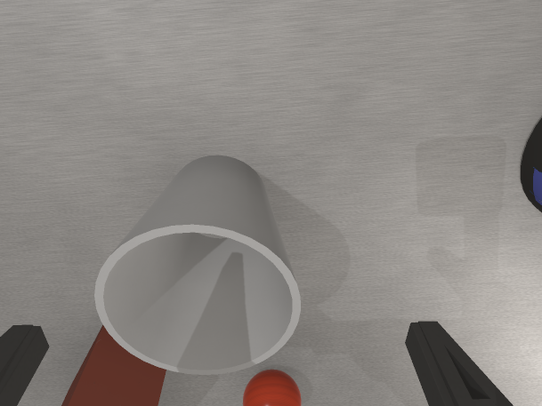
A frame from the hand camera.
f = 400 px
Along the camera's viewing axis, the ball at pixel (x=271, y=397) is 25.2 cm out.
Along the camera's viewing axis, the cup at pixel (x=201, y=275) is 19.7 cm out.
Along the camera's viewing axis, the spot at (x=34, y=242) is 22.3 cm out.
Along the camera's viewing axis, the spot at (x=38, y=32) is 16.9 cm out.
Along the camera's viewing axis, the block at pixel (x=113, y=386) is 21.4 cm out.
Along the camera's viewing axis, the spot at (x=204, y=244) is 21.3 cm out.
